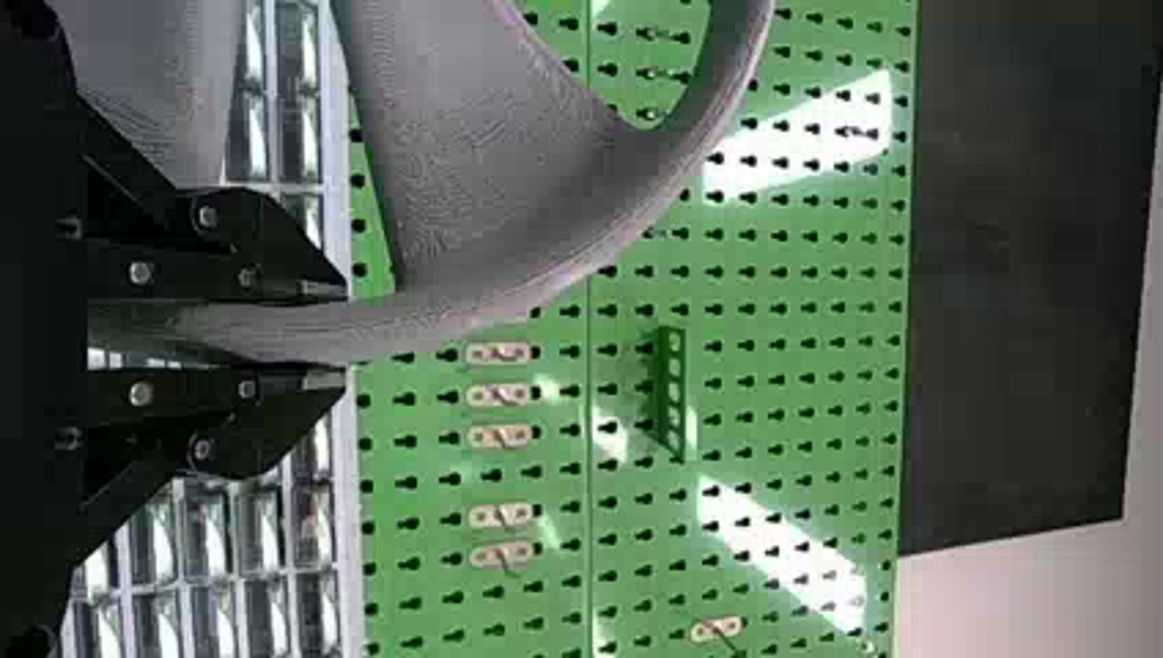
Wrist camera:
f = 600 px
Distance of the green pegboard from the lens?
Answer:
71.1cm
